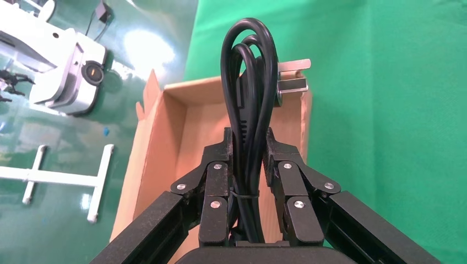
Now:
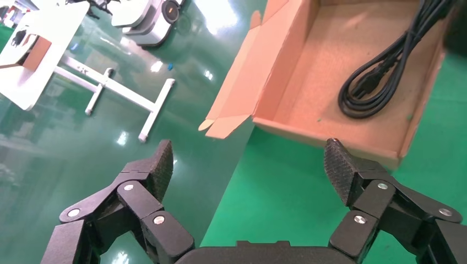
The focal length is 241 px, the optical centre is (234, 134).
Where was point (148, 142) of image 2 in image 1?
[101, 220]
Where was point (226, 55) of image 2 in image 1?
hidden
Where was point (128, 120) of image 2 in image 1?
[73, 199]
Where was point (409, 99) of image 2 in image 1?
hidden
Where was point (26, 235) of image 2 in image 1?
out of view
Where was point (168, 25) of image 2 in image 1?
[94, 87]
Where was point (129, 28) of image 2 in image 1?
[52, 102]
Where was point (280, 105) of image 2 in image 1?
hidden
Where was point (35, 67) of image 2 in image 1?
out of view
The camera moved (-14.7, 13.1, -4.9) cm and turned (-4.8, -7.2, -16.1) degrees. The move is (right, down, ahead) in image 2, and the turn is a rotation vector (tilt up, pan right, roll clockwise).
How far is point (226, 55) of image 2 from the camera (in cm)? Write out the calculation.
Match in image 1: hidden, so can't triangulate
Depth ≈ 162.0 cm
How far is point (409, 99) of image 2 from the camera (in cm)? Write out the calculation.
Match in image 1: hidden, so can't triangulate
Depth ≈ 28.0 cm
